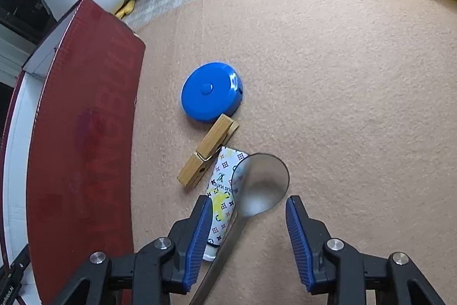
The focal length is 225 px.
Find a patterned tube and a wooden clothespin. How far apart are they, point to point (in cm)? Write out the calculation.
Patterned tube: pixel (221, 196), depth ≈ 14.9 cm
Wooden clothespin: pixel (207, 152), depth ≈ 15.6 cm
Gap in the image plane ≈ 3.2 cm
Depth gap = 15.6 − 14.9 = 0.7 cm
Total distance = √(gap in the image plane² + depth gap²) = √(3.2² + 0.7²) = 3.3 cm
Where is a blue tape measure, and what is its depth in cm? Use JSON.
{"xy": [211, 96], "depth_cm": 16.5}
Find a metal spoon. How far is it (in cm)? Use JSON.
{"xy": [248, 204], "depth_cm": 14.4}
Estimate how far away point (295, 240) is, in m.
0.091
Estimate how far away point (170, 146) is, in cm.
18.2
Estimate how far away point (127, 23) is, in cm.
26.4
